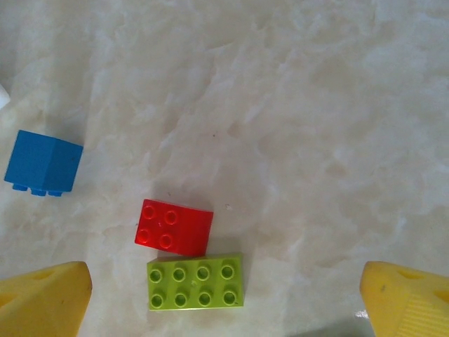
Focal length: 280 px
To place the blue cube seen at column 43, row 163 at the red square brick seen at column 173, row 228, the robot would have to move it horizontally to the right in the image.
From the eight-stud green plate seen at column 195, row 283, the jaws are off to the right as seen in the photo.
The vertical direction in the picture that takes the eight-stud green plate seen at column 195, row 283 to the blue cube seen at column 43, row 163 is up.
